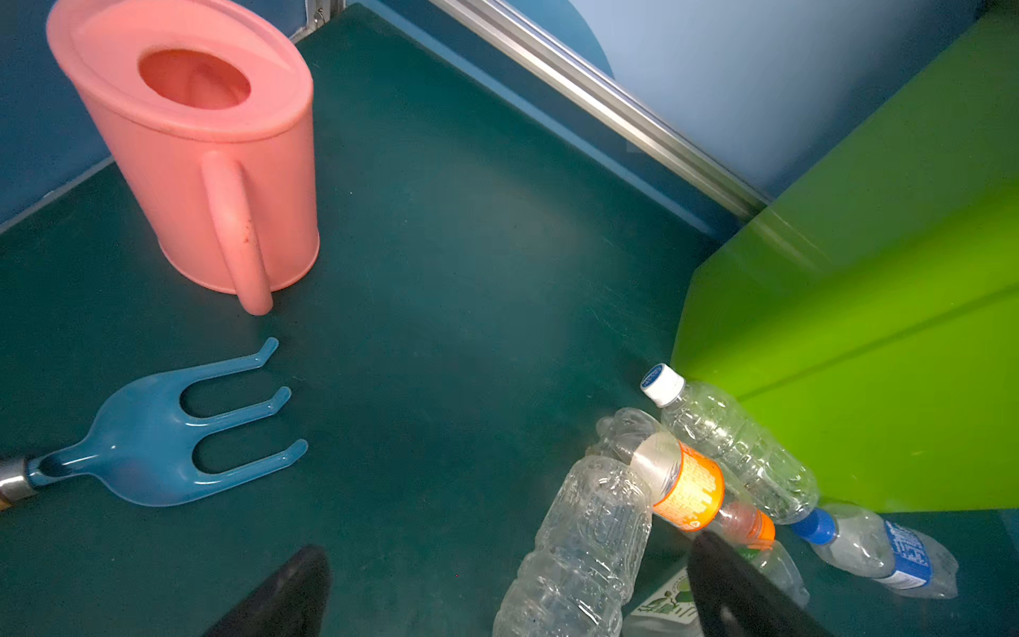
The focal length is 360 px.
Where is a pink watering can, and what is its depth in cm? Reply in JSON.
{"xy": [192, 83], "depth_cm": 17.4}
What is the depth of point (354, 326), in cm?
26.2
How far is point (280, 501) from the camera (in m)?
0.20
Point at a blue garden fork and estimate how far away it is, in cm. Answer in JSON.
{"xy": [136, 449], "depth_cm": 18.3}
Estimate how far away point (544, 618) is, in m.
0.18
